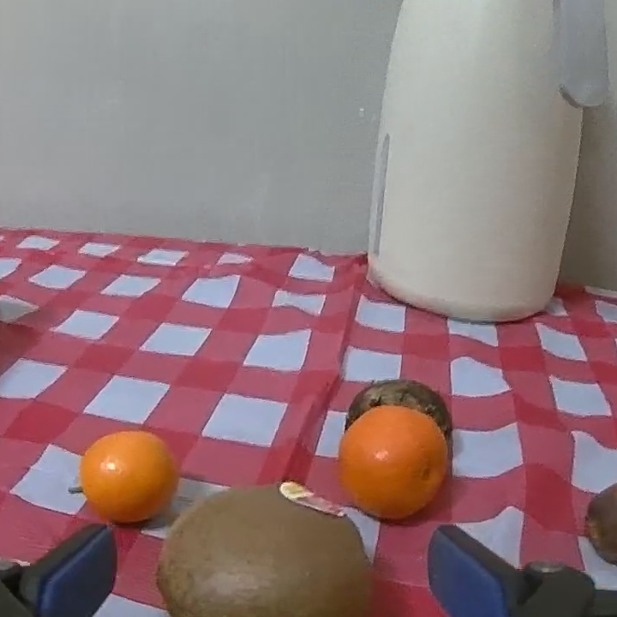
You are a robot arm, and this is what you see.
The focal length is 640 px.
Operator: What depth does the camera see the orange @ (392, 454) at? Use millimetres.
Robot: 209 millimetres
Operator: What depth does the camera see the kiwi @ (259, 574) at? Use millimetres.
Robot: 153 millimetres
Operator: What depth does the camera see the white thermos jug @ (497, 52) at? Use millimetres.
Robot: 297 millimetres
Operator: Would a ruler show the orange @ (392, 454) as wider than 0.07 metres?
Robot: no
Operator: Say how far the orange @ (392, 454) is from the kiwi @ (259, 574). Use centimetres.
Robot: 7.4 centimetres
